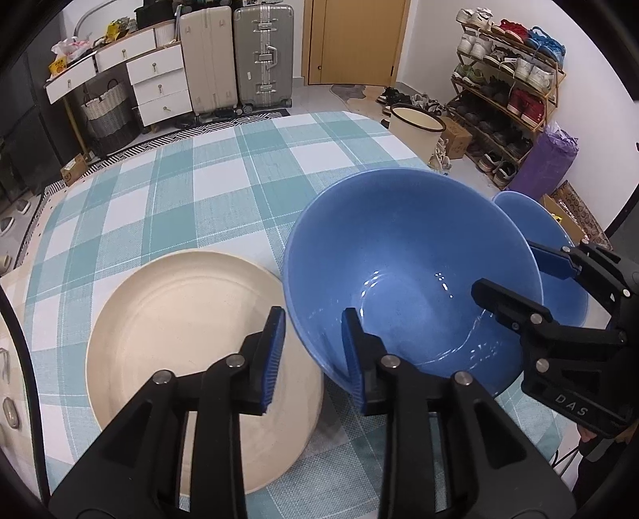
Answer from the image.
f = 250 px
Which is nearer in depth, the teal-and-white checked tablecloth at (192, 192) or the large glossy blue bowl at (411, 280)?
the large glossy blue bowl
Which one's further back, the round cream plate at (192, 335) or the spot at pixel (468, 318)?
the round cream plate at (192, 335)
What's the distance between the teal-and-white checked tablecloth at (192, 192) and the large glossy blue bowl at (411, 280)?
about 32cm
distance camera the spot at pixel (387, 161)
about 40cm
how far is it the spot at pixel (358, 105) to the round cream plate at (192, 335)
about 226cm
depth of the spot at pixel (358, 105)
about 192cm
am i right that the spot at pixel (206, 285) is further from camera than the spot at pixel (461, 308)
yes
